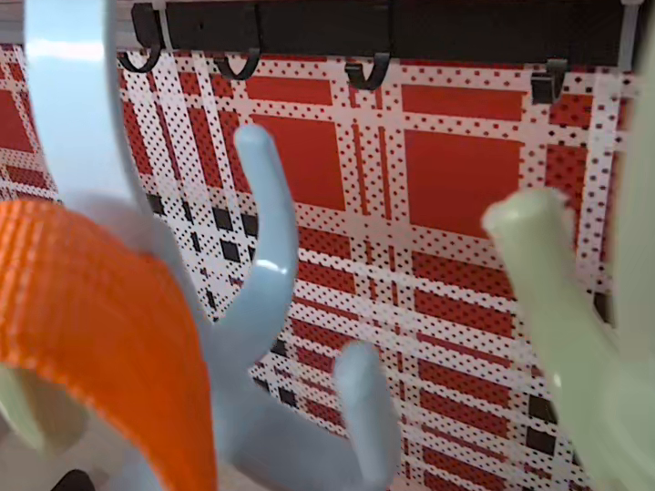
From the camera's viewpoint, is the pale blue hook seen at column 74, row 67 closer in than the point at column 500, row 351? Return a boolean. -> true
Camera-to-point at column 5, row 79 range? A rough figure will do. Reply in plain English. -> 55 cm.
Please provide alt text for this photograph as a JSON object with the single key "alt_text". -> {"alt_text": "Close view of pale blue and pale green branching hooks with an orange woven material, in front of a red, white and black plaid backdrop and a dark rail with black hooks."}
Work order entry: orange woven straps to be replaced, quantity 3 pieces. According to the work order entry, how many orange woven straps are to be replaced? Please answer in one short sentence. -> The work order specifies that 3 pieces are to be replaced.
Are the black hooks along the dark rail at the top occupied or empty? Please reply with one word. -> Empty
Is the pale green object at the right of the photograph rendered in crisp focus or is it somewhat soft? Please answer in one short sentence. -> The pale green object at the right appears somewhat soft rather than crisply focused.
